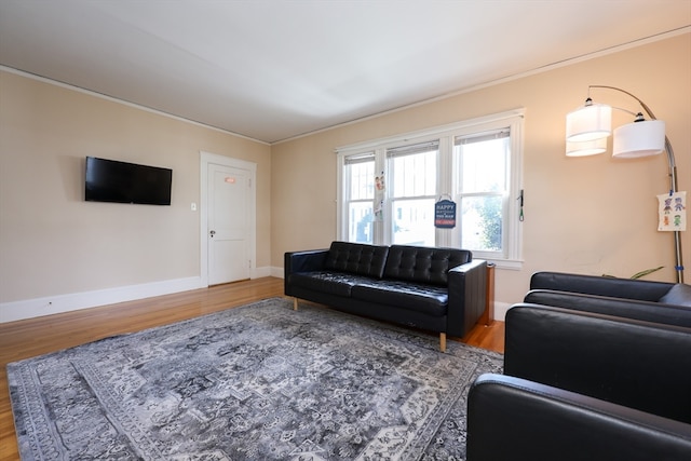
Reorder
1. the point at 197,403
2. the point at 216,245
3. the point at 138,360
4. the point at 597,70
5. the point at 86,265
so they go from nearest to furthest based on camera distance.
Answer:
1. the point at 197,403
2. the point at 138,360
3. the point at 597,70
4. the point at 86,265
5. the point at 216,245

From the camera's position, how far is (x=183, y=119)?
441cm

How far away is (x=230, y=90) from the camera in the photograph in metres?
3.46

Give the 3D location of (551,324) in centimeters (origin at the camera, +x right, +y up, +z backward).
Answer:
(89, -41, -121)

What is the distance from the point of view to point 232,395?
1758 millimetres

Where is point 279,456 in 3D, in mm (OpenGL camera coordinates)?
(-308, -1048, -1294)

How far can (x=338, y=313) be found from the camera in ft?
11.1

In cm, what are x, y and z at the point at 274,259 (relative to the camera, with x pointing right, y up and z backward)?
(-146, -60, -574)

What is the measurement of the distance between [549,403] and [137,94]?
4822 millimetres

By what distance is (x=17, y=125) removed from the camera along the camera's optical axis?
3053 millimetres

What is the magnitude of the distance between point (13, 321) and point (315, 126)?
4503mm

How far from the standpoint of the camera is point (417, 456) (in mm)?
1303

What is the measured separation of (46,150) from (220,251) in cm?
250

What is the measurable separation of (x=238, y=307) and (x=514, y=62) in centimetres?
419

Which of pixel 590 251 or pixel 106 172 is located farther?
pixel 106 172

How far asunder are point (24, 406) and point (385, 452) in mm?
2092

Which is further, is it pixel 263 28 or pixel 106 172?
pixel 106 172

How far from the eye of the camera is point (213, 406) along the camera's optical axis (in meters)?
1.65

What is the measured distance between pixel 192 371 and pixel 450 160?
3440mm

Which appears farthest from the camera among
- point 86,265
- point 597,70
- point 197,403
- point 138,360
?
point 86,265

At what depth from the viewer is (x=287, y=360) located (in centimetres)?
221

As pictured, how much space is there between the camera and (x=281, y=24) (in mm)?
2322

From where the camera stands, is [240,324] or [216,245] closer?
[240,324]
